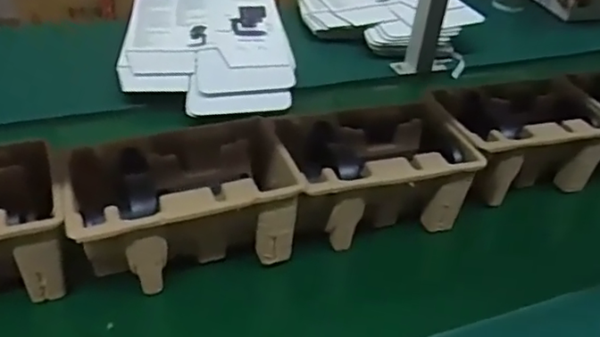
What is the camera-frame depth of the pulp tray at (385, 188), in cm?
70.7
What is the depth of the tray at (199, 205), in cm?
63.2
